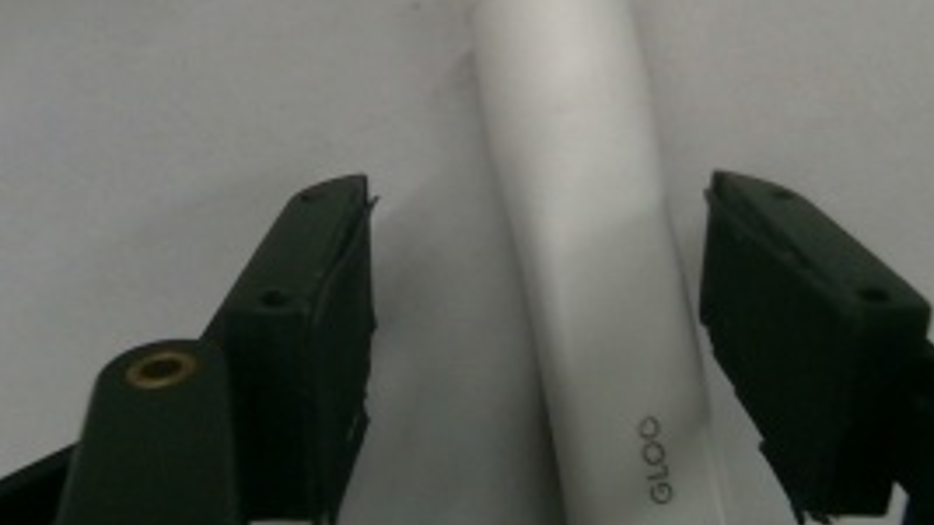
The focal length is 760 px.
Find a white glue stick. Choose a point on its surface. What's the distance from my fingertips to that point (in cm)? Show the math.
Where the fingertips would meet: at (527, 239), depth ≈ 11.4 cm
White glue stick: at (561, 75), depth ≈ 10.2 cm
Ahead = object depth - fingertip depth = 10.2 - 11.4 = -1.2 cm
Right of the fingertips ≈ 0.4 cm
Down from the fingertips ≈ -2.3 cm
Straight-line distance = √(ahead² + right² + down²) = √((-1.2)² + 0.4² + (-2.3)²) = 2.6 cm
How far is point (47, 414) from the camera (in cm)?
11.2
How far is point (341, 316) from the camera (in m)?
0.079
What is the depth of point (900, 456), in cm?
6.9
